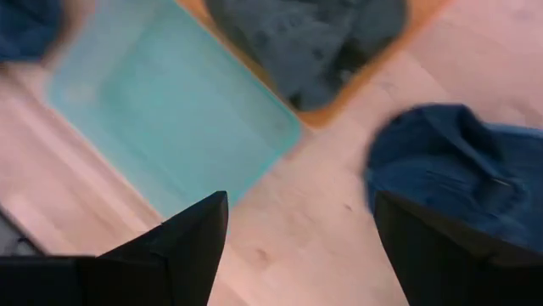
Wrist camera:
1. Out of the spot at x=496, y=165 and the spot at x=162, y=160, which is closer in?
Going with the spot at x=496, y=165.
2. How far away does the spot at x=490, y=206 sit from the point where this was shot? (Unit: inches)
Depth: 11.1 inches.
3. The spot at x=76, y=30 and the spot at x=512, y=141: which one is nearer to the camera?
Going with the spot at x=512, y=141.
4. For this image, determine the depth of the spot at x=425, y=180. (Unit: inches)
11.8 inches or so.
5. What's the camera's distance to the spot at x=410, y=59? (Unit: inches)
12.3 inches from the camera.
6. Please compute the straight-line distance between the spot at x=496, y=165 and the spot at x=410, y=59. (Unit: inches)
roughly 5.6 inches
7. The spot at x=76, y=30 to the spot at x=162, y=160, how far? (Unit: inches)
I'd say 8.3 inches.
